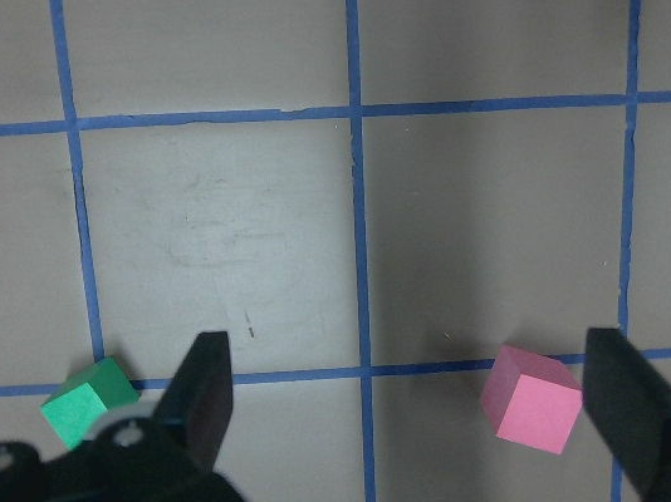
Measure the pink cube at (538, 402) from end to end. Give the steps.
Actual size ≈ 8.3 cm
Opposite edges: (485, 384), (577, 415)
Size in pixels = √((577 - 485)² + (415 - 384)²) = 97 px
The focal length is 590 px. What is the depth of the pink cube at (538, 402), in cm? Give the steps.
Distance = focal length · actual size / size in pixels = 590 · 8.3 / 97 = 50.5 cm
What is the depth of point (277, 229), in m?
0.519
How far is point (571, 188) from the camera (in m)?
0.522
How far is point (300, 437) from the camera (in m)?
0.555
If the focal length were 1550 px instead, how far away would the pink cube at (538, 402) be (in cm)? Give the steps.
Distance = focal length · actual size / size in pixels = 1550 · 8.3 / 97 = 132.6 cm
